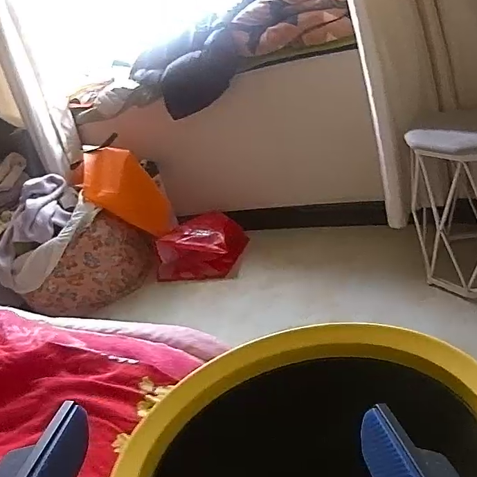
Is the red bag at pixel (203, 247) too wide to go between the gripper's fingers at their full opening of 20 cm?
yes
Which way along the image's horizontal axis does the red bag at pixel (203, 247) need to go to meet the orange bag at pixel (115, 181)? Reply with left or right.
left
